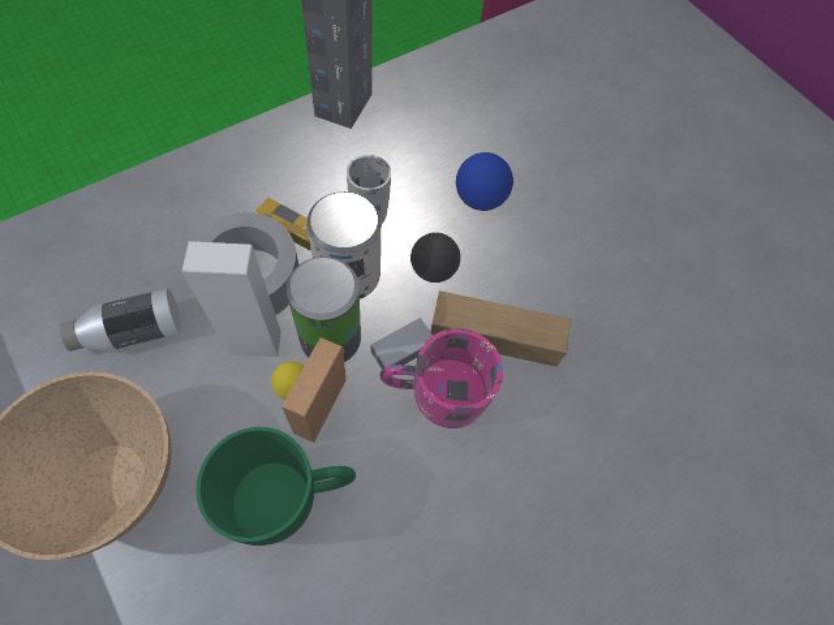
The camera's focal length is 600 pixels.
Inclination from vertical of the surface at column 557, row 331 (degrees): 90 degrees
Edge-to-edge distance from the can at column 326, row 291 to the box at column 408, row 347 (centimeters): 1.3 cm
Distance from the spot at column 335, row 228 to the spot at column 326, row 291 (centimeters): 7.7 cm
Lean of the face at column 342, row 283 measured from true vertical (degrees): 90 degrees
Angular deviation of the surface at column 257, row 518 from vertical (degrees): 90 degrees
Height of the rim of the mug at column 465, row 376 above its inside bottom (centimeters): 6.7 cm
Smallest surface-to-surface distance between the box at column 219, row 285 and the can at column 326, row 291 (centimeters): 2.1 cm
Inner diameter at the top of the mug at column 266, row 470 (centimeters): 8.6 cm
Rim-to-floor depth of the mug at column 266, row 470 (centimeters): 9.2 cm
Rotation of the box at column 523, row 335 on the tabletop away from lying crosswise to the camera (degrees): 12 degrees
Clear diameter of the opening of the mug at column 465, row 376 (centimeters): 7.5 cm
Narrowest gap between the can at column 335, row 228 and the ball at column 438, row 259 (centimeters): 3.4 cm
